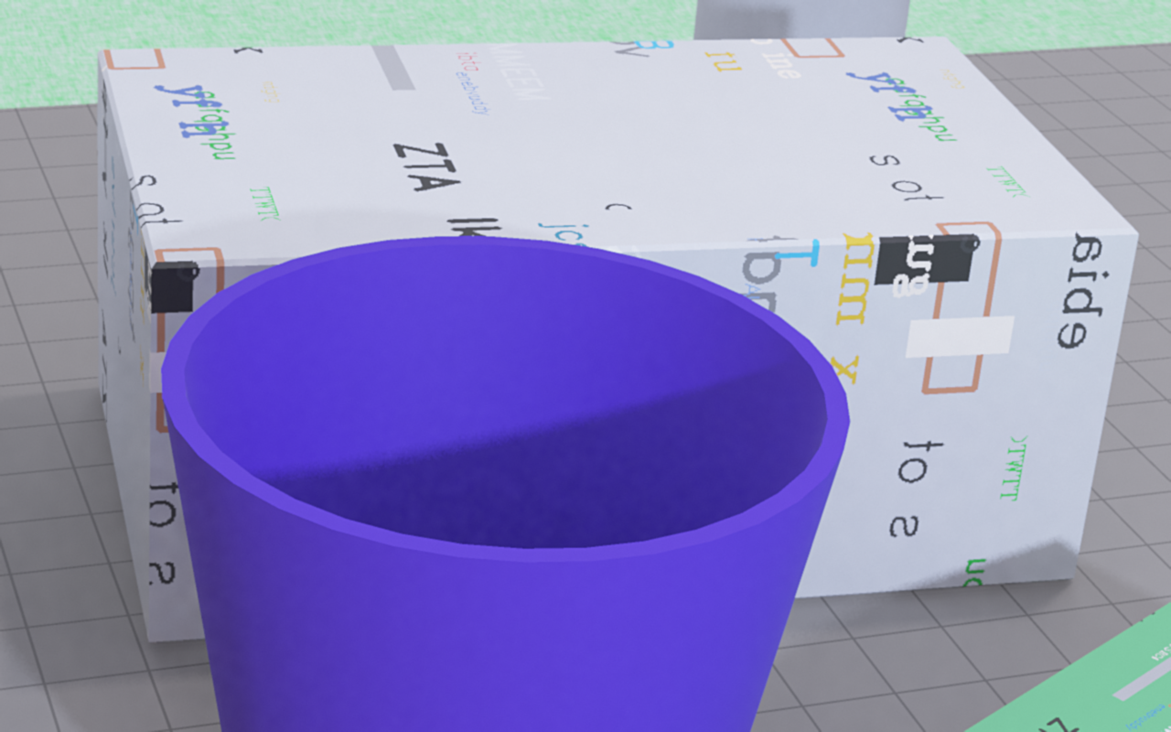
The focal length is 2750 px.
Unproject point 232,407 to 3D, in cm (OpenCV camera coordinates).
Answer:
(-4.9, 0.6, 38.1)

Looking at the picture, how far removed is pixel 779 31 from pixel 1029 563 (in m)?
0.187

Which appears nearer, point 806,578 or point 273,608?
point 273,608

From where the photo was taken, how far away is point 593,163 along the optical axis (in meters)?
0.469

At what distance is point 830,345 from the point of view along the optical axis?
0.458 m

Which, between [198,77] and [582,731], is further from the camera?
[198,77]

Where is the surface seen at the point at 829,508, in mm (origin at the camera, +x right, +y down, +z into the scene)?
(42, 24, 473)

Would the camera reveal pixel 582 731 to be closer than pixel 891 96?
Yes

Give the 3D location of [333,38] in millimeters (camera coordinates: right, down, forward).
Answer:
(-281, -364, 3063)

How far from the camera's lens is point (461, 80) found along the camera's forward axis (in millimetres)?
498

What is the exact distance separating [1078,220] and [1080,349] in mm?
23

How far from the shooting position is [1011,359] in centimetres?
46.8

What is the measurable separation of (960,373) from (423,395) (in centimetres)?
10.7

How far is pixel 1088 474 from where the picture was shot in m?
0.483

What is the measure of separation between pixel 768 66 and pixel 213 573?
20.2cm

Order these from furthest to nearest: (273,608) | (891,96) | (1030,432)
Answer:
1. (891,96)
2. (1030,432)
3. (273,608)

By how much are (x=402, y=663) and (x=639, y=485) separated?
0.079 m

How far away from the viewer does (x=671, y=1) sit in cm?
326.0

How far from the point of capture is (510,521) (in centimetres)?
41.4

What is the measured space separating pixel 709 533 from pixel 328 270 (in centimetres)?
8.6

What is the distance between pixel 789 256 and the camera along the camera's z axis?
44.8 centimetres

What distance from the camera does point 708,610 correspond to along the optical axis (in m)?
0.340

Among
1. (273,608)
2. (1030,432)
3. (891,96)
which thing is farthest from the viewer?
(891,96)
